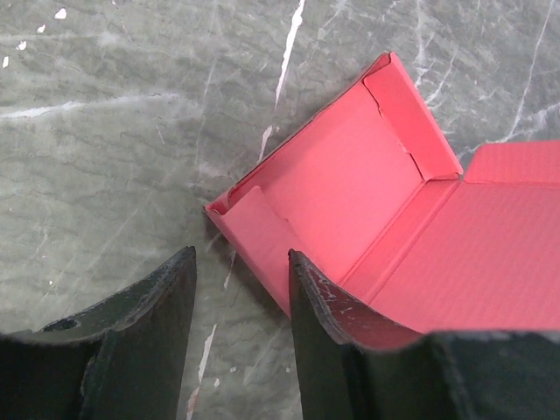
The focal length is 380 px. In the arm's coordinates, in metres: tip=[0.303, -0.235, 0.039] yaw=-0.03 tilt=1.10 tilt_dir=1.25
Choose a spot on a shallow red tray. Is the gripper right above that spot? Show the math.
Shallow red tray: pixel (489, 249)
Spot straight below the gripper: (242, 256)
Gap right in the picture ~ 0.103 m
Gap up in the picture ~ 0.004 m
Picture right, in the arm's axes = (cos(yaw), sin(yaw)) = (cos(-0.03), sin(-0.03)) = (1.000, -0.030)
Picture up, in the arm's axes = (-sin(yaw), cos(yaw)) = (0.030, 1.000)
Move = gap right * picture right + gap up * picture up = 0.103 * (1.000, -0.030) + 0.004 * (0.030, 1.000) = (0.103, 0.001) m
Target = tip + move = (0.303, -0.235) + (0.103, 0.001) = (0.406, -0.234) m
Length of the move = sqrt(0.103**2 + 0.001**2) = 0.103 m
Lined up (within 0.02 m)? 0.103 >= 0.02, so no
